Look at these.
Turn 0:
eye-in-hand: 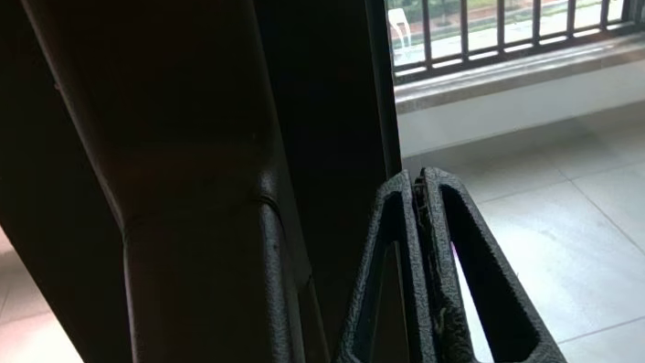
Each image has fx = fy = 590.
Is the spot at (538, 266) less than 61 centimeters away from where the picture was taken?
no
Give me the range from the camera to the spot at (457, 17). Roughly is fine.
183 centimeters
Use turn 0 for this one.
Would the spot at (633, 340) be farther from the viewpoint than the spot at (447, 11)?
no
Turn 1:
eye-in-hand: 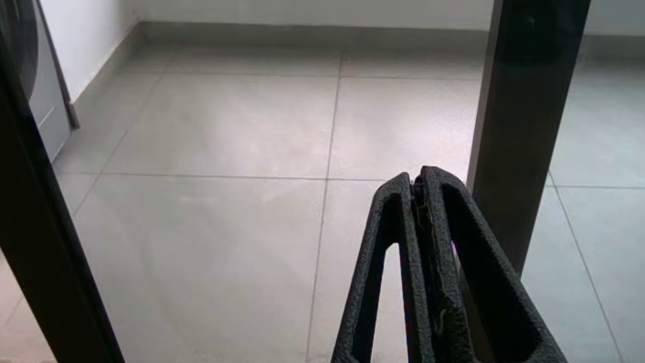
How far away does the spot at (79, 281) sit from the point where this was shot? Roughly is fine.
75 centimeters
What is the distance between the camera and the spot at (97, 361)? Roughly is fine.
84 centimeters
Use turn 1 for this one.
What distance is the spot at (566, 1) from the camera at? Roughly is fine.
52 centimeters
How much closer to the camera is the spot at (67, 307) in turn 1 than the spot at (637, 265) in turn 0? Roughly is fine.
62 centimeters
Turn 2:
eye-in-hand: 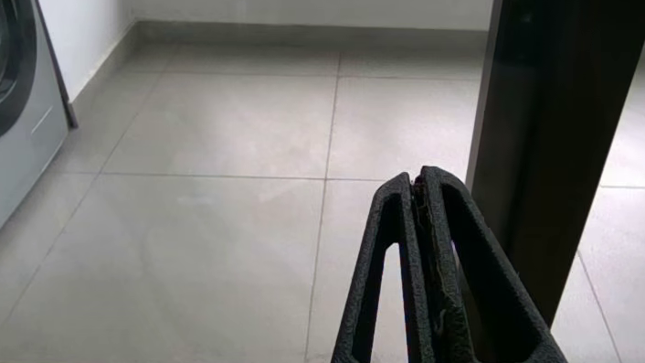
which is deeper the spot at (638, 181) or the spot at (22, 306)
the spot at (638, 181)
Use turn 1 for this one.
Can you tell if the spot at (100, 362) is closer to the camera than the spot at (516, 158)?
no
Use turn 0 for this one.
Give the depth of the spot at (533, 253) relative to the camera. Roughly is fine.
147 centimeters
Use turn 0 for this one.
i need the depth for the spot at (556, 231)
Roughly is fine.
153 centimeters
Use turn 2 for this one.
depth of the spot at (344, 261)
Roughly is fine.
122 centimeters
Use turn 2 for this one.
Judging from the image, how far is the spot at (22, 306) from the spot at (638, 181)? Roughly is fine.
141 centimeters
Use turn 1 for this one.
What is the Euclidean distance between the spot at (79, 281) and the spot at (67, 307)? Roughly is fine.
5 centimeters
